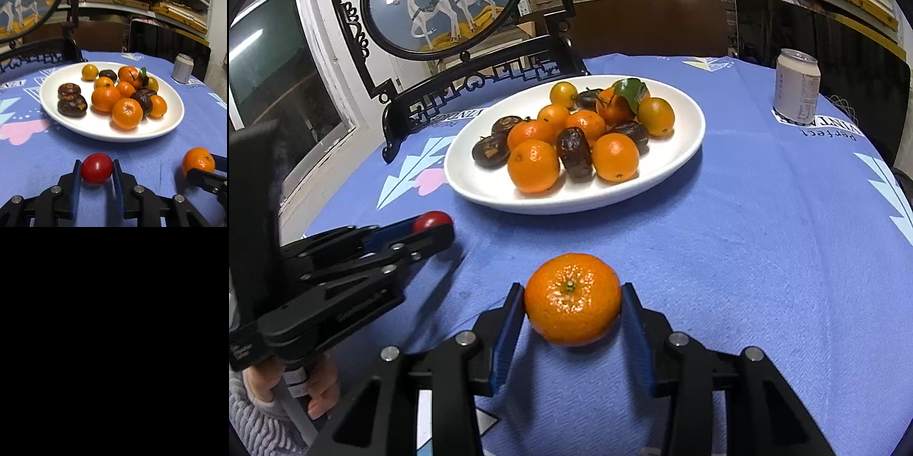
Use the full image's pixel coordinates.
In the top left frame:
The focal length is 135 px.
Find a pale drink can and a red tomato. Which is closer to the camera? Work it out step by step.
Pale drink can: pixel (183, 67), depth ≈ 32.4 cm
Red tomato: pixel (97, 168), depth ≈ 10.8 cm
Depths: 10.8 < 32.4
Closer: red tomato
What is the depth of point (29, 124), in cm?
19.3
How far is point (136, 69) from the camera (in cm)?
29.9
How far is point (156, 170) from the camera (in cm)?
15.1
